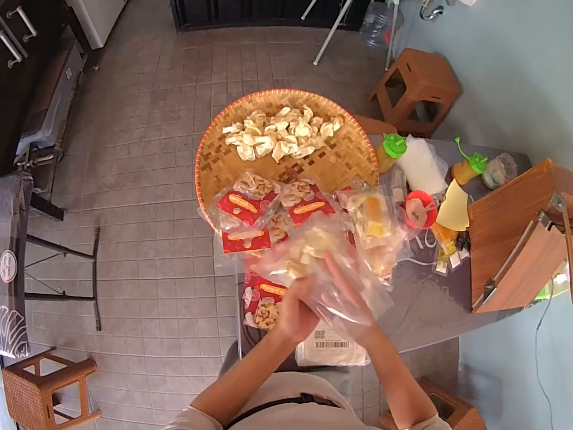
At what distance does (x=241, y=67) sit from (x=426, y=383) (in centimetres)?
220.5

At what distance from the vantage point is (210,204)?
2.043ft

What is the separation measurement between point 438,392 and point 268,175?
1.325m

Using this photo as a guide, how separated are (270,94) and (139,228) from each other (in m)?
1.041

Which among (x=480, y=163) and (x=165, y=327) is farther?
(x=165, y=327)

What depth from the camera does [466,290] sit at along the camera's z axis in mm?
686

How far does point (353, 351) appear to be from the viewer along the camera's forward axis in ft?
1.833

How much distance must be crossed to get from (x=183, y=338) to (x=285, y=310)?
3.475 ft

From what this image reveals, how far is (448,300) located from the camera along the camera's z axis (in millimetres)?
675

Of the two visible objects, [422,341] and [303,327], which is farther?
[422,341]

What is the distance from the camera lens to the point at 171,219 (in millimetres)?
1393

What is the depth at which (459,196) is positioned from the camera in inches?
28.89

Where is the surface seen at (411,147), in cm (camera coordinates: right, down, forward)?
(36.2, -19.6, 74.5)

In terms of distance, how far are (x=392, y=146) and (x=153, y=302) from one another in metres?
1.235

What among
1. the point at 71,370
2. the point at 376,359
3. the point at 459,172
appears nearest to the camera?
the point at 376,359

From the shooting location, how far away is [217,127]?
2.231 feet

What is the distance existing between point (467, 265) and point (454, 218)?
0.481ft

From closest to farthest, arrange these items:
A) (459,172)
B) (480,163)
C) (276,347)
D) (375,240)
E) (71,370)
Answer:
(276,347) < (375,240) < (480,163) < (459,172) < (71,370)

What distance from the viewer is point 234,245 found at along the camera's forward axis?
1.885 feet

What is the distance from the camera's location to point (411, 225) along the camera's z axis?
0.690m

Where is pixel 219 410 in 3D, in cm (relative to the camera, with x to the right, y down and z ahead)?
(-9.6, 29.4, 34.3)

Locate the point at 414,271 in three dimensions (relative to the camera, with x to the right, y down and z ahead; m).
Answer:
(0.343, 0.148, 0.690)

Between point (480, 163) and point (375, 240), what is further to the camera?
point (480, 163)
